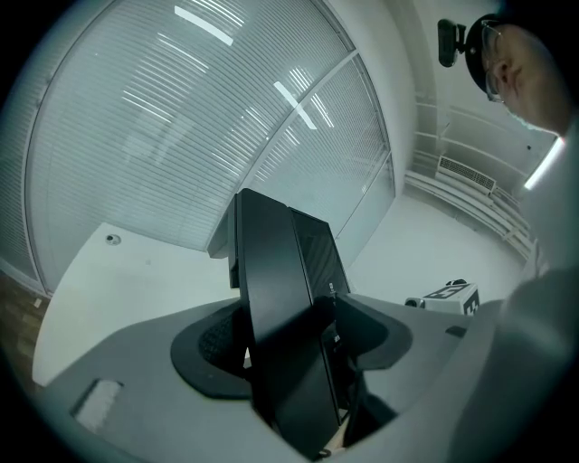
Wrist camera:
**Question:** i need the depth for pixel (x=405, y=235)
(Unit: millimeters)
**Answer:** Roughly 1883 mm.

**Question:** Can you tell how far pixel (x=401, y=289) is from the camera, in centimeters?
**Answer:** It's 166.1 cm away.

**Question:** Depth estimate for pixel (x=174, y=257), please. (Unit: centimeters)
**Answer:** It's about 47.8 cm away.

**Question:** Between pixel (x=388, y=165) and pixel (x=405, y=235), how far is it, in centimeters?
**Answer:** Around 123.1 cm, point to point.

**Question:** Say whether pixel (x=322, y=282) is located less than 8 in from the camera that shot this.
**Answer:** yes

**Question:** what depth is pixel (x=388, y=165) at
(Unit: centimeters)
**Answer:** I'd estimate 140.0 cm.

